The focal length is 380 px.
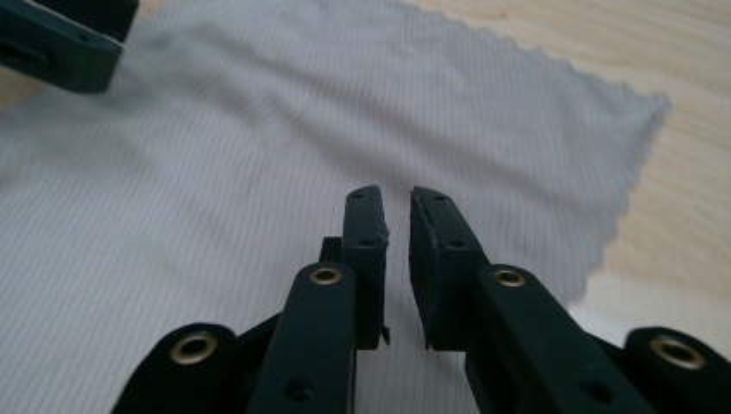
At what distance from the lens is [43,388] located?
0.11 meters

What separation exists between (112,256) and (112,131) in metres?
0.06

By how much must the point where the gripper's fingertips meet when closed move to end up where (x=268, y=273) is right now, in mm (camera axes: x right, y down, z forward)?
(-43, 17, 18)

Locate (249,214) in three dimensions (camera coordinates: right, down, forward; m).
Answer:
(-0.044, 0.003, 0.142)

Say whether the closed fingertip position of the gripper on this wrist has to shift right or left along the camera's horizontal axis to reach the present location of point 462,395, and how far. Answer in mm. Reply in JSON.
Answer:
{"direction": "right", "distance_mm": 20}

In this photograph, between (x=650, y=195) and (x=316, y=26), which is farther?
(x=316, y=26)

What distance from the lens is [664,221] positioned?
13.8cm

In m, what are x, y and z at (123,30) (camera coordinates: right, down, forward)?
(-0.104, -0.076, 0.160)

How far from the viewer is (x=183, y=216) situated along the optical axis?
14.2cm

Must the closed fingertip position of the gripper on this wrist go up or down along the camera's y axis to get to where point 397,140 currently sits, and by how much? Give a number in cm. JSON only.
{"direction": "up", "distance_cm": 3.5}

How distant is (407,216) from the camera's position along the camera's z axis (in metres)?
0.14

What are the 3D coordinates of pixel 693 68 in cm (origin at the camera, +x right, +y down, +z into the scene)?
(15.7, -6.6, 17.8)

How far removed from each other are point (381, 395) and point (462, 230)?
6.2 cm

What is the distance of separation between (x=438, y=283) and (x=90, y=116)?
0.18 m

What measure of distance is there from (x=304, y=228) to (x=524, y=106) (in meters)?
0.11

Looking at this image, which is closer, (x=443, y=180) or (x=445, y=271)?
(x=445, y=271)

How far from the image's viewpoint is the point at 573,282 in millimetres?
127

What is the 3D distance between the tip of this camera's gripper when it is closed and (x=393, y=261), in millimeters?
23

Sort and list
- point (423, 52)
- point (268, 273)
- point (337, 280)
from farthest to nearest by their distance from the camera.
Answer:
point (423, 52) > point (268, 273) > point (337, 280)

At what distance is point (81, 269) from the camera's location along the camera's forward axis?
0.437 ft

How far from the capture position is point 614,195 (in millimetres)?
144

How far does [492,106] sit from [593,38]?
0.08m

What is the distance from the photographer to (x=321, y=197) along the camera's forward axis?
0.476 ft

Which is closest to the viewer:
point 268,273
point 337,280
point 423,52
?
point 337,280

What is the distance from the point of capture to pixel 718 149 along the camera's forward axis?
0.15 m

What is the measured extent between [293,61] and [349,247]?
0.14 meters
